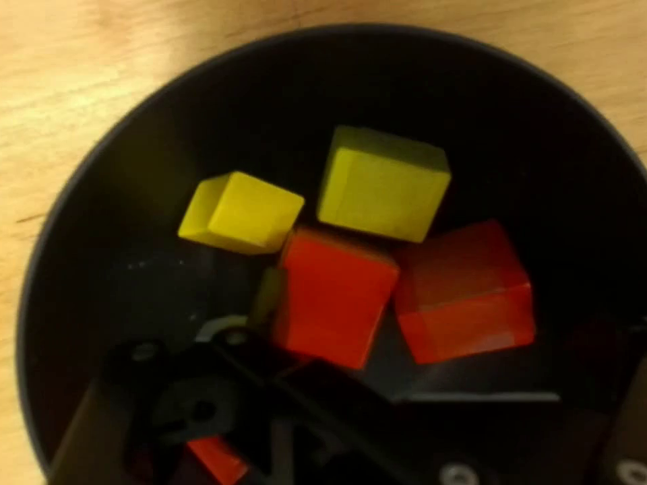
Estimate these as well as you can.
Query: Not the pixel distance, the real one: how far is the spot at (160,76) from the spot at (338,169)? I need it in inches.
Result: approx. 2.9 in
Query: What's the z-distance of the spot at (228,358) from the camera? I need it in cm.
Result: approx. 10.7 cm
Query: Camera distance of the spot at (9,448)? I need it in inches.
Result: approx. 7.7 in
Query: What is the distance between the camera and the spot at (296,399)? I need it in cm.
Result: approx. 8.7 cm
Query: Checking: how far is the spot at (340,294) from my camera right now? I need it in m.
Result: approx. 0.155 m
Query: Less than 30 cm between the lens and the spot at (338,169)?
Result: yep
